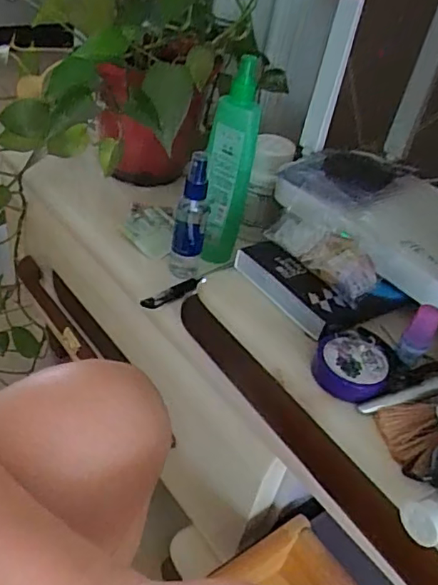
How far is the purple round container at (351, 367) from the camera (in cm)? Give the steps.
Opposite edges: (311, 367), (389, 367)
Real size ≈ 5.7 cm
Size in pixels = 389 − 311 = 78 px
Focal length ≈ 550 px
Depth = focal length × real size ÷ size in pixels = 550 × 5.7 ÷ 78 = 40.2 cm
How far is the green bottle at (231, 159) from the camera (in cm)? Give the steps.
Opposite edges: (248, 55), (209, 263)
Real size ≈ 21.8 cm
Size in pixels = √((248 − 209)² + (263 − 55)²) = 212 px
Depth = focal length × real size ÷ size in pixels = 550 × 21.8 ÷ 212 = 56.6 cm
